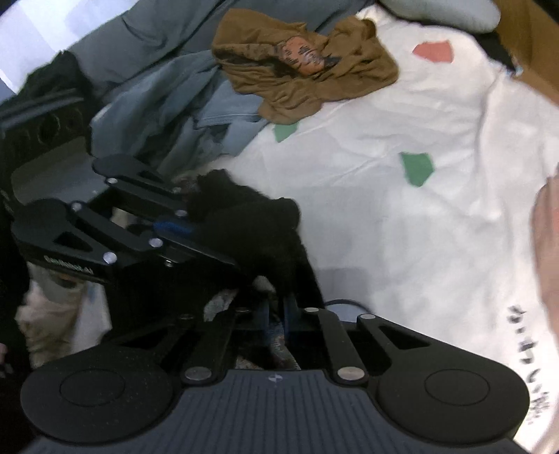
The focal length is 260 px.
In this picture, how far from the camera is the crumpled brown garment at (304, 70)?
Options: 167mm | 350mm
350mm

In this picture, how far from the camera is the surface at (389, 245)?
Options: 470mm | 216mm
216mm

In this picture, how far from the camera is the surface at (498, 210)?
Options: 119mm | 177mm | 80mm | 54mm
177mm

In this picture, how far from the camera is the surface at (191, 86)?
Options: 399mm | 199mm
399mm

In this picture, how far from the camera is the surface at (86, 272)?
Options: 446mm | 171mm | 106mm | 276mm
106mm

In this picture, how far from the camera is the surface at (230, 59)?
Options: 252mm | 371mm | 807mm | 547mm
371mm

